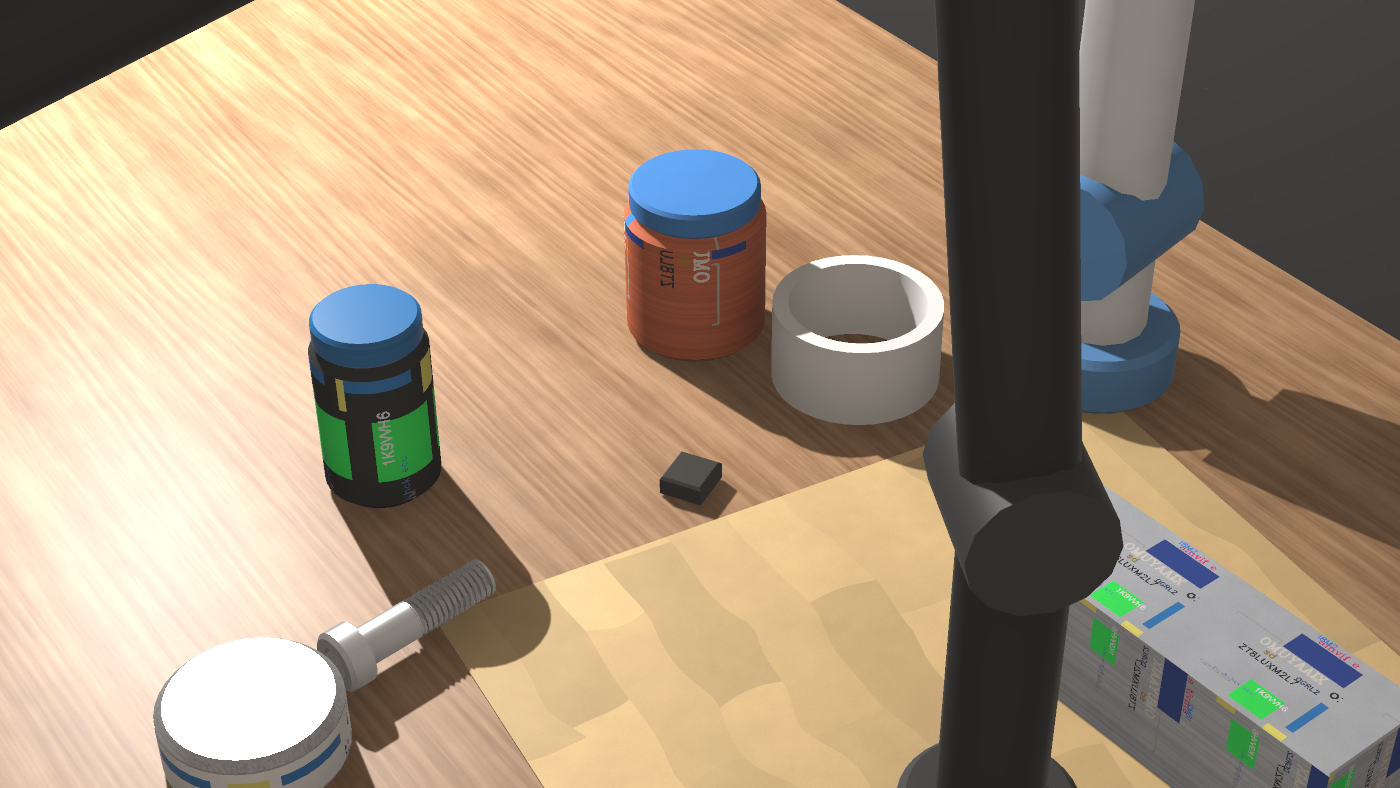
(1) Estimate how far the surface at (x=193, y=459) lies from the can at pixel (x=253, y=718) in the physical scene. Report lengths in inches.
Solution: 9.5 inches
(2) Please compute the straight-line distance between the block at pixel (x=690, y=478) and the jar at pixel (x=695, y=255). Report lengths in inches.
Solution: 5.1 inches
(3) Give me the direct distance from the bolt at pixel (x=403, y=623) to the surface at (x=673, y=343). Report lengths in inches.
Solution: 10.5 inches
